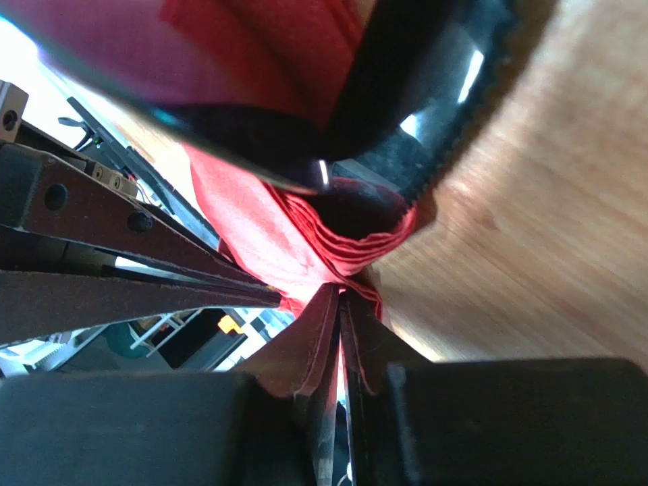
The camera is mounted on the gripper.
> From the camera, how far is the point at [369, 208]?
3.5 inches
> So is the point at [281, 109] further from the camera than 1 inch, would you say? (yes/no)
yes
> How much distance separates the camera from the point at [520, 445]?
1.2 inches
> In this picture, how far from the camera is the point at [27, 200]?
4.6 inches
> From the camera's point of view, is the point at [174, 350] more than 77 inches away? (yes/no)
yes
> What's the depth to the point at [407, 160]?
2.6 inches
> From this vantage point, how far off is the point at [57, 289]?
5.2 inches
